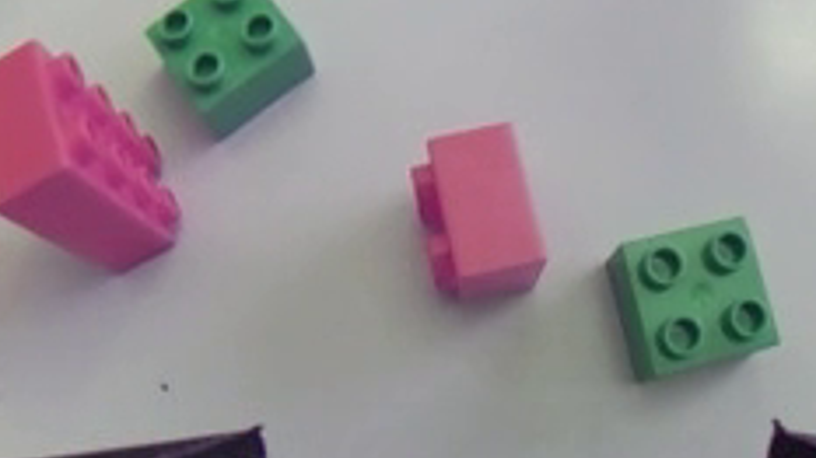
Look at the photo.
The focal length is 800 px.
Which side edge of the image, left or right, would the green square brick at column 691, row 302 reach if pushed sideways along the longest route out? -> left
Asked to hand over the right-hand one of the two as seen in the picture, which would you give, the green square brick at column 691, row 302 or the large red brick at column 71, row 155? -> the green square brick
Suppose the small red brick at column 481, row 211 slid a tiny bit right within the picture. Would its on-screen distance from the large red brick at column 71, row 155 grow? -> yes
Suppose the wrist-camera picture is spun 180 degrees. Of the large red brick at column 71, row 155 or the green square brick at column 691, row 302, which ends up closer to the image's bottom? -> the large red brick
